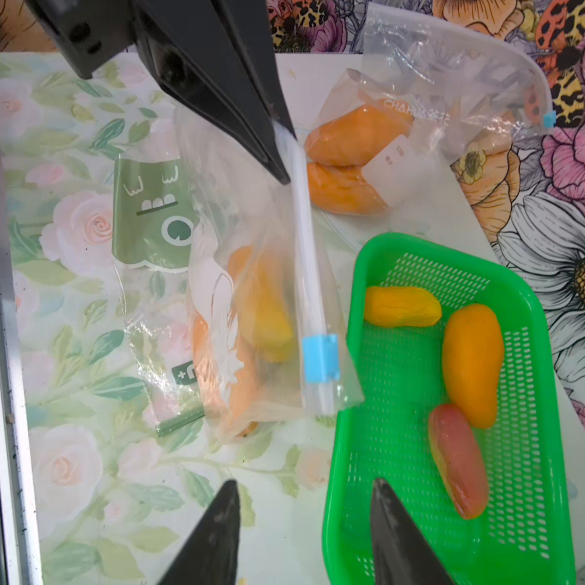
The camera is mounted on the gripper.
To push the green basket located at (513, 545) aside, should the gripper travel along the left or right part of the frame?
Right.
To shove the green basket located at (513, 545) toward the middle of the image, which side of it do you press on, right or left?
Right.
